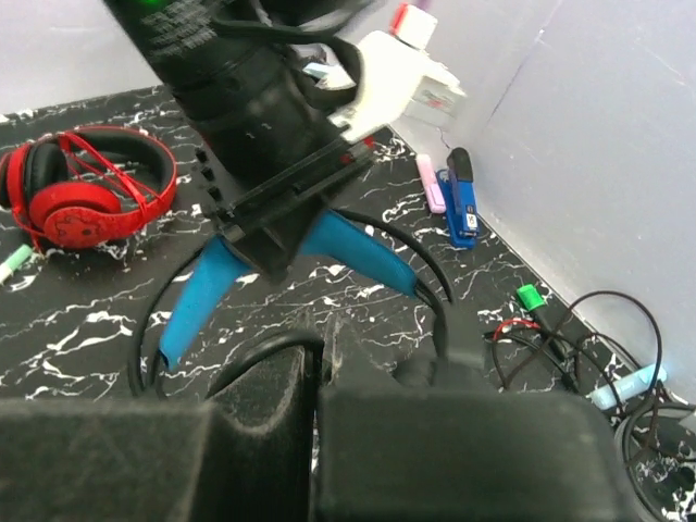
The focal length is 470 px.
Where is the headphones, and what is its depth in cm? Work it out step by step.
Position in the image: (70, 212)
Edges: (8, 208), (175, 162)
Apparent span = sqrt((175 - 8)^2 + (208 - 162)^2) = 173 px
True span ≈ 18.5 cm
Depth = focal length * true span / apparent span = 470 * 18.5 / 173 = 50.3 cm
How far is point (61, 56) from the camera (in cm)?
63.9
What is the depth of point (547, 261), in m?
0.67
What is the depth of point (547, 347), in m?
0.59
